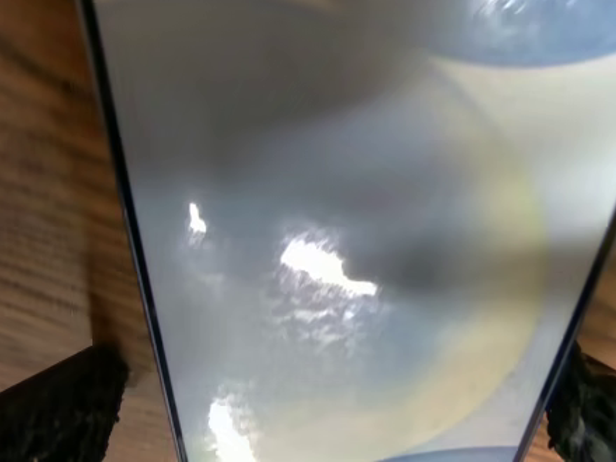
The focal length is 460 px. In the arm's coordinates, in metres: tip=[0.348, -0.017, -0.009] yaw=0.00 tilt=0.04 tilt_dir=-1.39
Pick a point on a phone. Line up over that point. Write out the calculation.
Phone: at (387, 116)
Going straight down, the gripper lands at: (335, 371)
Gap right in the picture ~ 0.007 m
Gap up in the picture ~ 0.055 m
Picture right, in the arm's axes = (cos(yaw), sin(yaw)) = (cos(0.00), sin(0.00)) = (1.000, 0.000)
Picture up, in the arm's axes = (-sin(yaw), cos(yaw)) = (0.000, 1.000)
Move = gap right * picture right + gap up * picture up = 0.007 * (1.000, 0.000) + 0.055 * (0.000, 1.000) = (0.007, 0.055) m
New position = tip + move = (0.348, -0.017) + (0.007, 0.055) = (0.355, 0.038) m
Length of the move = sqrt(0.007**2 + 0.055**2) = 0.055 m
Lined up before moving (within 0.02 m)? 0.055 >= 0.02, so no
